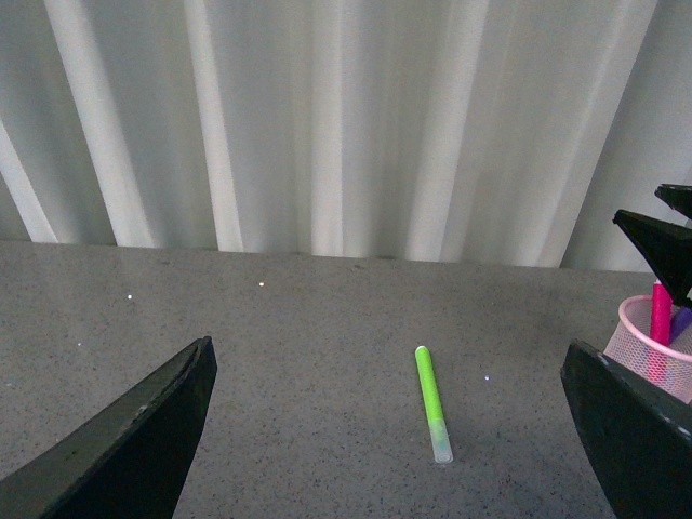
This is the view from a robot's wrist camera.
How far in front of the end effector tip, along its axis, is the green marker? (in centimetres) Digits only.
21.6
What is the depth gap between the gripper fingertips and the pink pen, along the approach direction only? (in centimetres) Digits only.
22.2
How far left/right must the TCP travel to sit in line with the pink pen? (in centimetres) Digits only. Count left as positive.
-26.4
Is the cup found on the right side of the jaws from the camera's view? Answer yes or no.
Yes
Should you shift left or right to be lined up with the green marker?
right
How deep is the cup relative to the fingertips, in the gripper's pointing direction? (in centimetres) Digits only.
21.0
